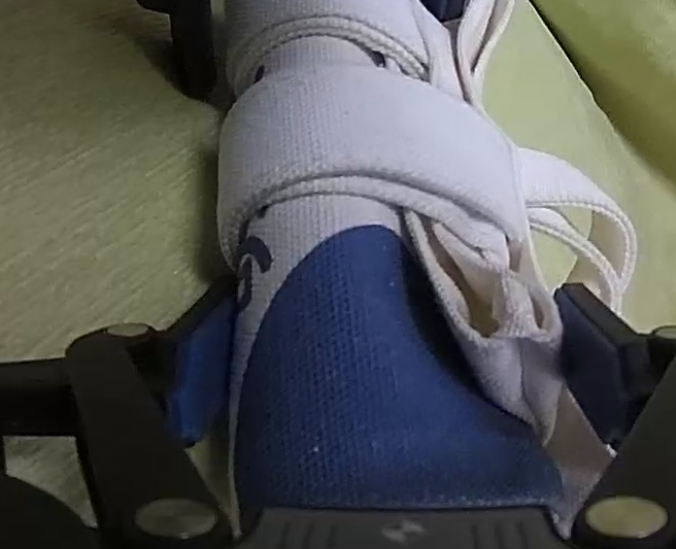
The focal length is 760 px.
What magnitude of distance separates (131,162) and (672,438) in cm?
12.0

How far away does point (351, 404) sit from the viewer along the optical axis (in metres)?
0.11

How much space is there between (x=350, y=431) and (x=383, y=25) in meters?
0.09

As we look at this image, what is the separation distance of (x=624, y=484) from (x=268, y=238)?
75 millimetres

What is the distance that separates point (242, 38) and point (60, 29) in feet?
0.13

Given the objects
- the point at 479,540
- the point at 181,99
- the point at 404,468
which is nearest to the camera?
the point at 479,540

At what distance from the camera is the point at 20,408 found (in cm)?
8.5

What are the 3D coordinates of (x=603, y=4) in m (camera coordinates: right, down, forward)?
(0.199, -0.198, 0.536)

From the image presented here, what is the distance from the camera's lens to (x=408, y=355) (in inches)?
4.46

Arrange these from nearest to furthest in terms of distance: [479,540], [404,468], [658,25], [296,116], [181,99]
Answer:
1. [479,540]
2. [404,468]
3. [296,116]
4. [181,99]
5. [658,25]

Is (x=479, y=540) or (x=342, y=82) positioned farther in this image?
(x=342, y=82)

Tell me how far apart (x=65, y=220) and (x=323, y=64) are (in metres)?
0.06

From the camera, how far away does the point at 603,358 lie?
10.5 cm

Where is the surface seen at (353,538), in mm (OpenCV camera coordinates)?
(1, 21, 61)

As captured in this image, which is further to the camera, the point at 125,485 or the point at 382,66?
the point at 382,66

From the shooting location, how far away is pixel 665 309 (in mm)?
526

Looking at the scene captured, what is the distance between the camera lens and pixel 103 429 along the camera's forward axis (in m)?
0.08

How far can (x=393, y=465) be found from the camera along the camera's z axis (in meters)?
0.10

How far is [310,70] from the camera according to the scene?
0.14m

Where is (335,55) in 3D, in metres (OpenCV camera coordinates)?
(-0.001, -0.043, 0.152)

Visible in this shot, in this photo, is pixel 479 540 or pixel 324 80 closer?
pixel 479 540

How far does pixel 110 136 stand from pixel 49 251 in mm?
31

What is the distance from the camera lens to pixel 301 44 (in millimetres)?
153
